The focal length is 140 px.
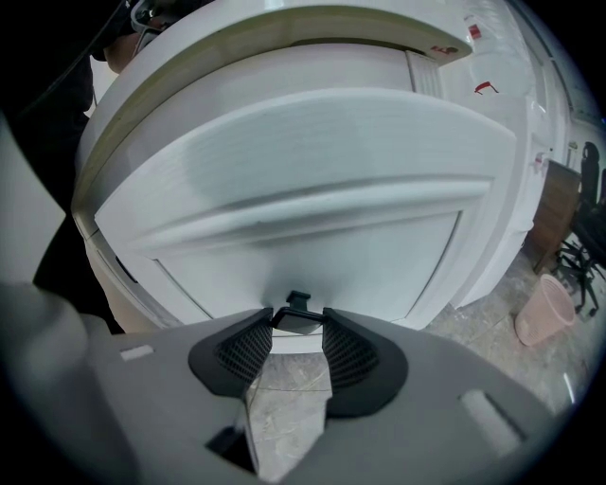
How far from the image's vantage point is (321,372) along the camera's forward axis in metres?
0.349
